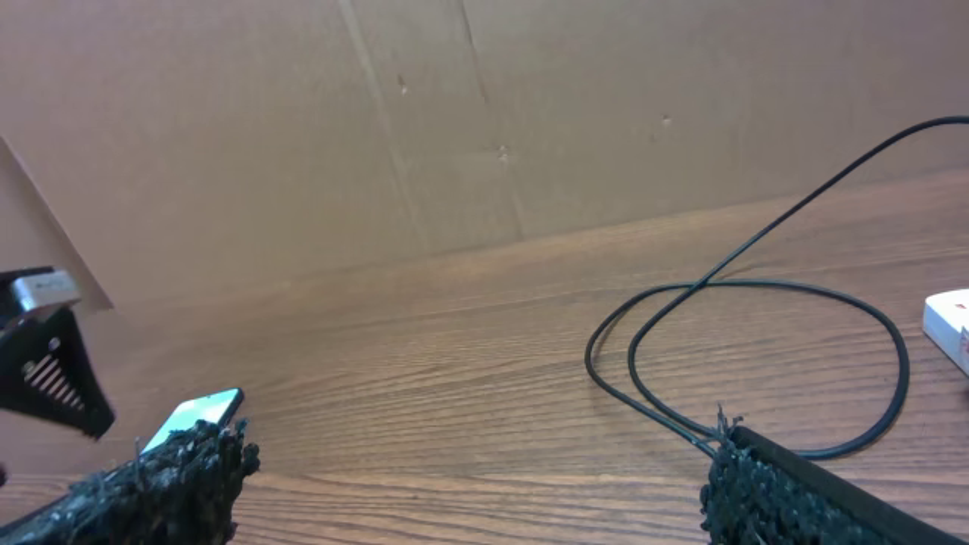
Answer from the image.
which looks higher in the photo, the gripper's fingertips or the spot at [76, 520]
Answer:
the gripper's fingertips
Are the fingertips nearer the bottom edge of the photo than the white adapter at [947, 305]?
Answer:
yes
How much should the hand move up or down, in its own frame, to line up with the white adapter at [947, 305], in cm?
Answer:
7.2 down
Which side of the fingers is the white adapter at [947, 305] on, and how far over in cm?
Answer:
28.4 right
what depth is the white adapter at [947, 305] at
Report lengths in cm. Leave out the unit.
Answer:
29.8
